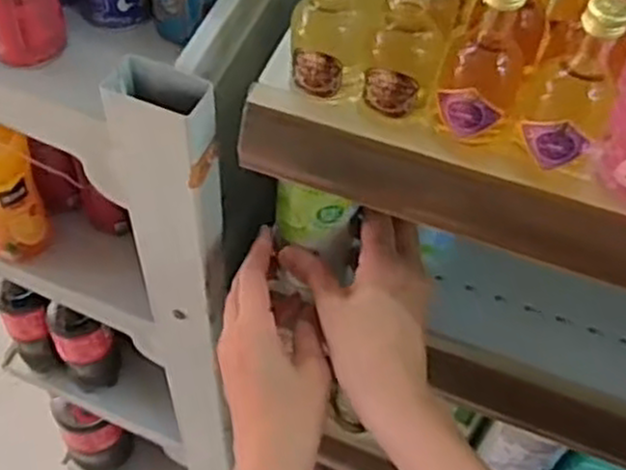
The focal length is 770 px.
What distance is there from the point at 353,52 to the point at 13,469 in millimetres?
1348

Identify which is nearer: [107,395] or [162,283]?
[162,283]

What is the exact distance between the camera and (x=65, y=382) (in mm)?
986

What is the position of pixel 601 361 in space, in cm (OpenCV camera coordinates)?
(20.4, 8.7, 59.0)

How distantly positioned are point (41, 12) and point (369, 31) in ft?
0.734

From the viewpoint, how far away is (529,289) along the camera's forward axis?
600 mm

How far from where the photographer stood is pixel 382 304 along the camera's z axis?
18.91 inches

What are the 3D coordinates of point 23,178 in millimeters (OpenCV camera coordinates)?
(-255, -50, 654)

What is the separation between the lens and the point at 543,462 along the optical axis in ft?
2.226

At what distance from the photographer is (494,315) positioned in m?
0.601

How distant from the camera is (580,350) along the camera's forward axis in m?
0.593

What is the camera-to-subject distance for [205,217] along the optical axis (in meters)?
0.510

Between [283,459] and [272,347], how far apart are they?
6.3cm

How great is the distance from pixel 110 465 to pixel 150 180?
931 mm

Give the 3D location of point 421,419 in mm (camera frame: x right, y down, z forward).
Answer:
(58, 100, 453)

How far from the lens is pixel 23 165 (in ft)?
2.102

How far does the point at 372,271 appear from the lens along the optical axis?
48.6 cm

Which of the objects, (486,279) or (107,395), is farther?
(107,395)

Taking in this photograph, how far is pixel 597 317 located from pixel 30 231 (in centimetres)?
49.0

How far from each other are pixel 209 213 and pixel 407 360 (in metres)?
0.157
